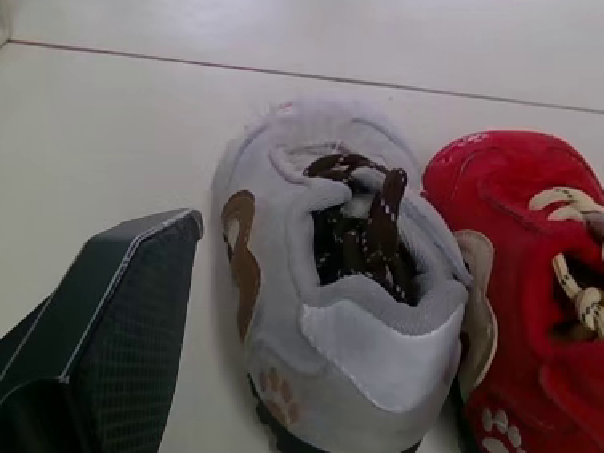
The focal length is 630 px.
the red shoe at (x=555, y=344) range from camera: 15 cm
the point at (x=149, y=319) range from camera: 8 cm
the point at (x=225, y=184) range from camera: 21 cm
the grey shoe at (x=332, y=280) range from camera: 16 cm
